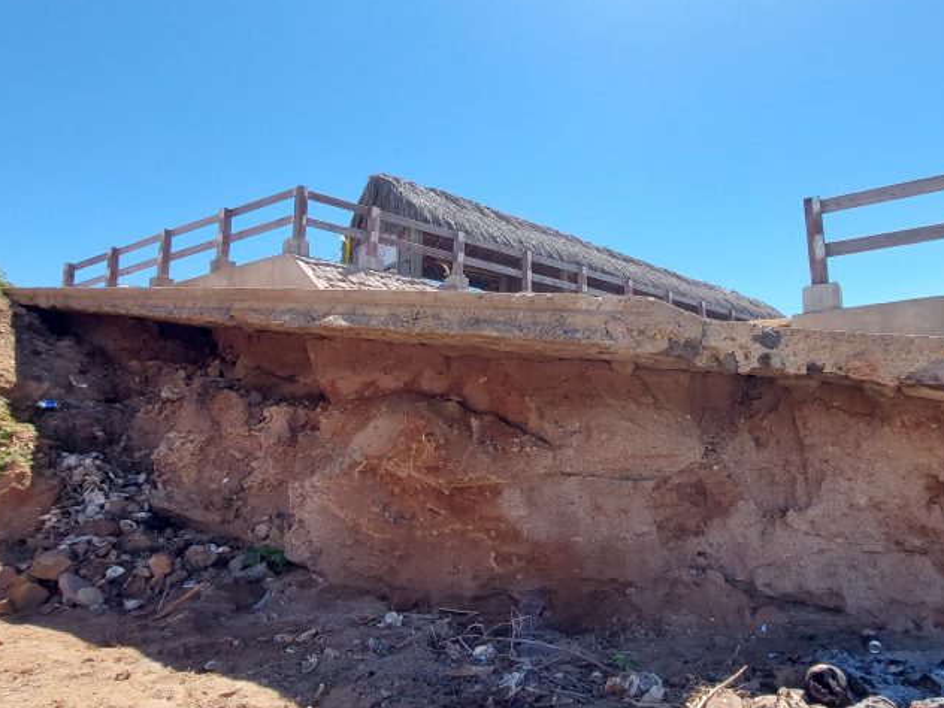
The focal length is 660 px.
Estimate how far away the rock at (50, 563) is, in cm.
379.1
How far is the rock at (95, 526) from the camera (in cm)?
413.3
